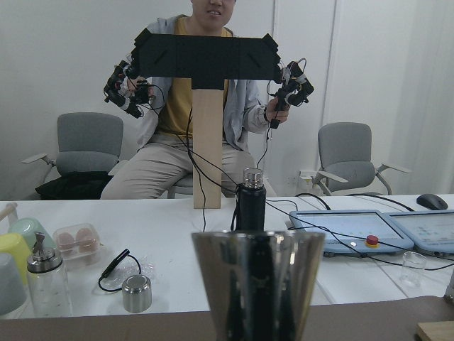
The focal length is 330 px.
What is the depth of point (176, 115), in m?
1.425
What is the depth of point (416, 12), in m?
2.323
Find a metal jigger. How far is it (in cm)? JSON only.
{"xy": [259, 273], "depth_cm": 13.1}
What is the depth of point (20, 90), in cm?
208.8
